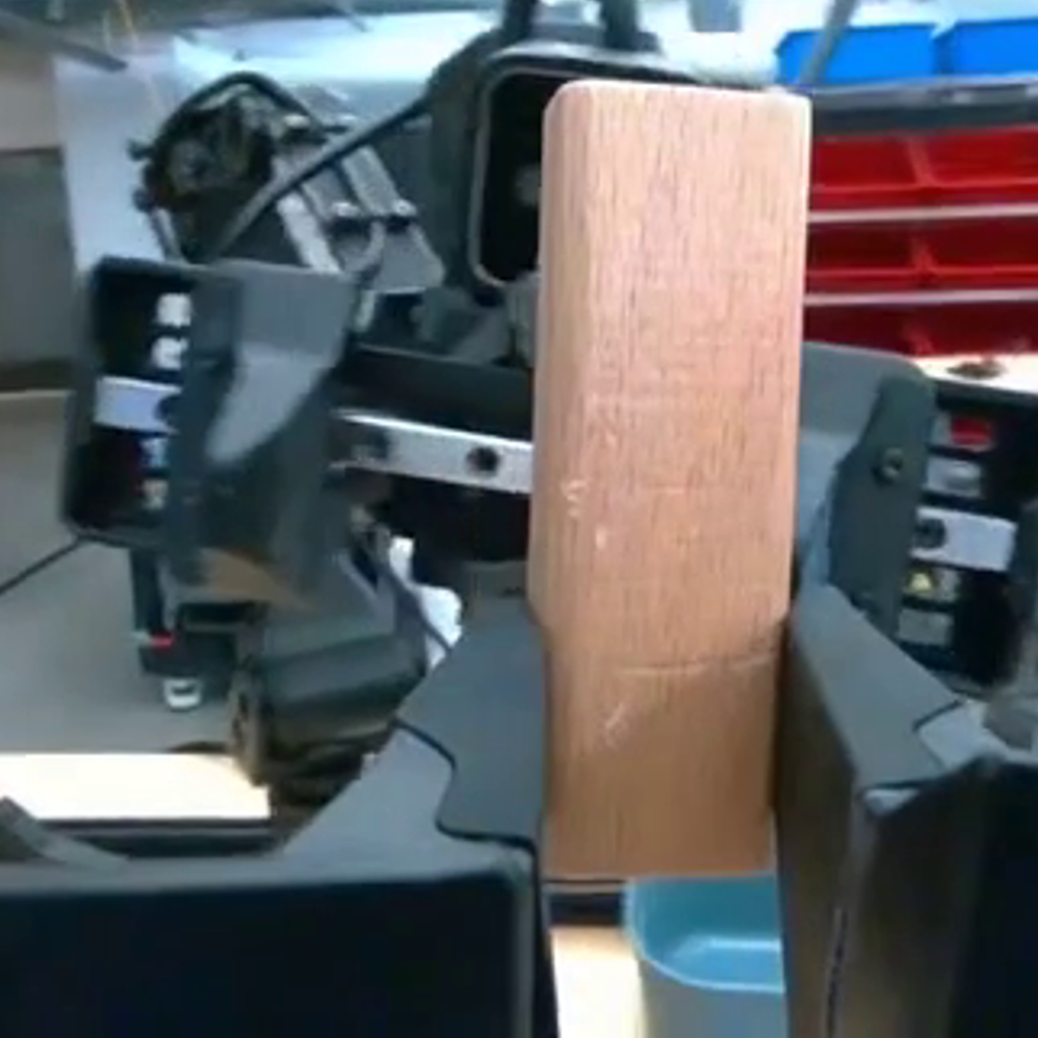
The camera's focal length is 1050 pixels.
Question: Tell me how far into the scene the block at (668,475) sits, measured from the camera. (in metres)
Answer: 0.097 metres

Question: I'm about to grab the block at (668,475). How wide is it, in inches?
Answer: 1.0 inches

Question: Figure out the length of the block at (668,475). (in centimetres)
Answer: 7.3 centimetres

